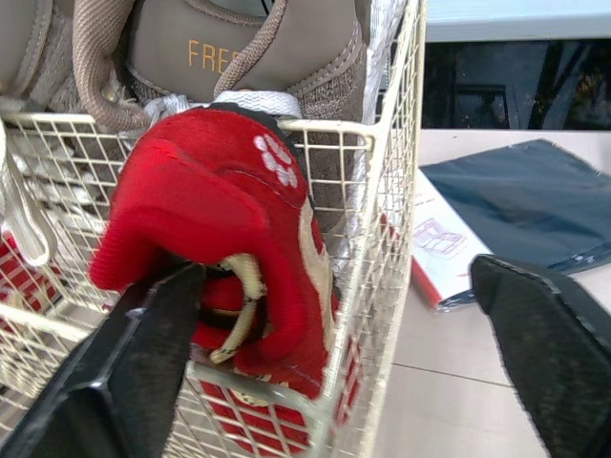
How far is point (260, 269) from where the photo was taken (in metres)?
0.089

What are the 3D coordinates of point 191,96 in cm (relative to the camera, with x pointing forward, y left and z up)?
(13.9, 4.3, 5.0)

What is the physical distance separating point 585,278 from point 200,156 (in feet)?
1.115

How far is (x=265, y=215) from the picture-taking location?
0.275 feet

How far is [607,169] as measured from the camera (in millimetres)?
390

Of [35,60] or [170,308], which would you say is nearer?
[170,308]

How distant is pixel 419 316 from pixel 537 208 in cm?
16.5

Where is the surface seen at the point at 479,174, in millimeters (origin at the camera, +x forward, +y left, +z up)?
(390, -184, 59)

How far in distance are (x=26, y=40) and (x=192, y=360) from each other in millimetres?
148

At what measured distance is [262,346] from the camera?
9.3cm

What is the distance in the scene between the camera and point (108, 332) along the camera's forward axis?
6.5cm

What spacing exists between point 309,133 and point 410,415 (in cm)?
19.3

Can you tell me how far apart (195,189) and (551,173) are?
16.33 inches

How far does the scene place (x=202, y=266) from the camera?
9.1 centimetres

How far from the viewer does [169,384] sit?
0.077 meters

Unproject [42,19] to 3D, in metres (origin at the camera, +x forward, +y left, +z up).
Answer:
(0.150, 0.106, 0.086)

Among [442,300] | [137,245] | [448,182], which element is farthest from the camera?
[448,182]

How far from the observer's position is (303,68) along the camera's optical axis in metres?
0.127

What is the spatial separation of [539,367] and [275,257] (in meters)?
0.059

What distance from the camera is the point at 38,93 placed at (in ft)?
0.535

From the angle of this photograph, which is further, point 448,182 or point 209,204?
point 448,182

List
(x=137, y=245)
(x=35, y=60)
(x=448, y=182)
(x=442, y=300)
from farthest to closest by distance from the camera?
(x=448, y=182), (x=442, y=300), (x=35, y=60), (x=137, y=245)
